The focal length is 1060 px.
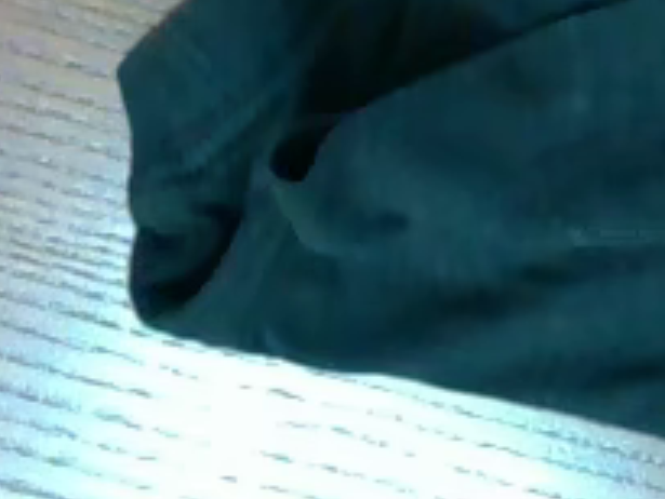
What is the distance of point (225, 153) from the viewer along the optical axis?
8.10 inches

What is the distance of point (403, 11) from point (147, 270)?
69mm

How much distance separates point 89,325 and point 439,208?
7.1cm

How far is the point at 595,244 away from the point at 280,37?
7.1 cm

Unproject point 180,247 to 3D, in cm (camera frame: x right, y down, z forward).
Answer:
(-2.7, -0.1, 21.2)

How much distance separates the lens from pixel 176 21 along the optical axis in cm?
20.1

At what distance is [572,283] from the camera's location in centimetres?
20.5

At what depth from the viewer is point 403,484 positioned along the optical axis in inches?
8.74

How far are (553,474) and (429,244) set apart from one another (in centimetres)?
5.7

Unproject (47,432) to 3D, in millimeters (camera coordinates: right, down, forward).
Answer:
(-54, 36, 225)

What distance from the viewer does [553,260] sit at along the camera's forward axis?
20.4 cm

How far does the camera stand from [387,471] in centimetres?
22.1

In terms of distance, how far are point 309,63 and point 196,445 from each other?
80 millimetres

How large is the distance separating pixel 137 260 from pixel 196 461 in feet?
0.14

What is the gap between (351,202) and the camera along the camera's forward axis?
20.3 centimetres

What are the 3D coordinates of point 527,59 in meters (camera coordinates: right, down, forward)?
(0.036, -0.036, 0.194)

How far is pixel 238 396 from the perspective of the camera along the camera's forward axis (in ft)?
0.72

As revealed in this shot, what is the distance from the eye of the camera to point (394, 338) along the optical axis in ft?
0.69
